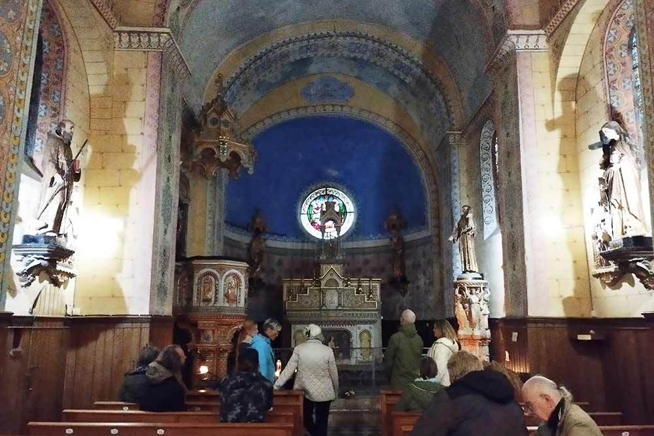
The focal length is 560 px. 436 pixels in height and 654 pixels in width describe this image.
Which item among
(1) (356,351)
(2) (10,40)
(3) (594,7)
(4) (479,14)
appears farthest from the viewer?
(1) (356,351)

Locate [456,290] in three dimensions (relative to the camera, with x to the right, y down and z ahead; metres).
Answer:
(2.80, 1.57, 12.23)

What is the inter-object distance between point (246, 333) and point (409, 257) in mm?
12332

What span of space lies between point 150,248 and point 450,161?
9037 mm

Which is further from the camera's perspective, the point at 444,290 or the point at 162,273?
the point at 444,290

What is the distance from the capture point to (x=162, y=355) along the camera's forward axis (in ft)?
17.6

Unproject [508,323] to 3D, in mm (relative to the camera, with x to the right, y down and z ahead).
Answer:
(3071, 1793, 9547)

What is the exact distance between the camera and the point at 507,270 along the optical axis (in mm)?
9969

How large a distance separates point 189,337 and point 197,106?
5.52m

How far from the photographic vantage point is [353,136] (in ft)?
65.2

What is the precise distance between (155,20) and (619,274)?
8522 millimetres

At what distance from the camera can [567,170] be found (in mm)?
9406

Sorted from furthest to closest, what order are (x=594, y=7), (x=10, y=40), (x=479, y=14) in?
1. (x=479, y=14)
2. (x=594, y=7)
3. (x=10, y=40)

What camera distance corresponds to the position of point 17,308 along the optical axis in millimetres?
7059

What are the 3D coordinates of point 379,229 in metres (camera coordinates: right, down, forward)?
(1.84, 0.39, 19.73)

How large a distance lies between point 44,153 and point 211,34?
698 centimetres

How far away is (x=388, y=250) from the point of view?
19375 mm

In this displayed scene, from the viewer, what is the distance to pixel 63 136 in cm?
727

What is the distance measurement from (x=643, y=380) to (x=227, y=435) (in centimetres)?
597

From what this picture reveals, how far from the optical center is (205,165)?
12500mm

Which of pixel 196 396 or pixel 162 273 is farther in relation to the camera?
pixel 162 273

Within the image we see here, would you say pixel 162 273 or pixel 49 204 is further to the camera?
pixel 162 273

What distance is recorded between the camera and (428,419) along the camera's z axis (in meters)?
2.98
